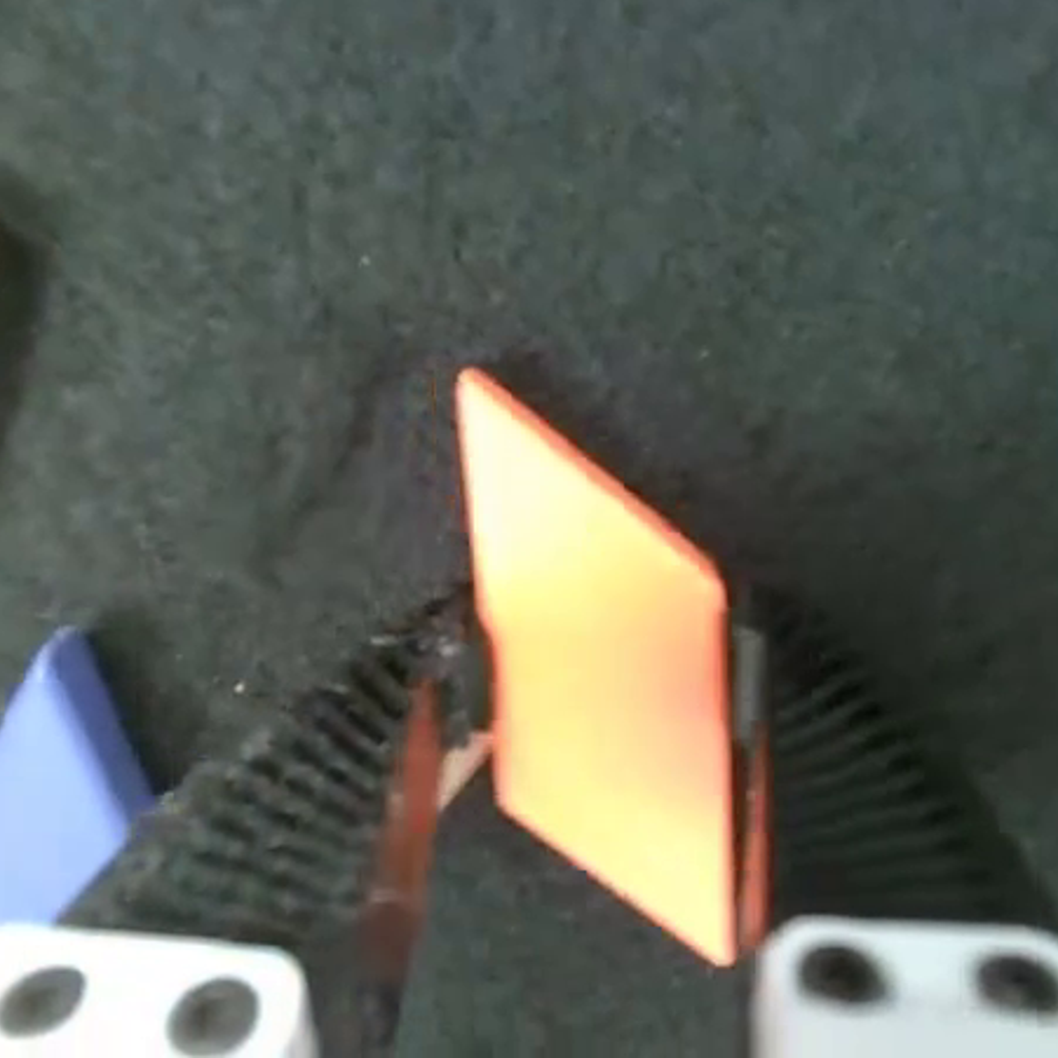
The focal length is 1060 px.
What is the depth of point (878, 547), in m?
0.12
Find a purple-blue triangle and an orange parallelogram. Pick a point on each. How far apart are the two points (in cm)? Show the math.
Purple-blue triangle: pixel (57, 789), depth ≈ 12.5 cm
Orange parallelogram: pixel (599, 606), depth ≈ 11.2 cm
Difference across the image ≈ 6.7 cm
Depth difference = 12.5 - 11.2 = 1.3 cm
Distance = √(difference across the image² + depth difference²) = √(6.7² + 1.3²) = 6.8 cm
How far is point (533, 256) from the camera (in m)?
0.10
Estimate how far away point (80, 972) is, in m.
0.07
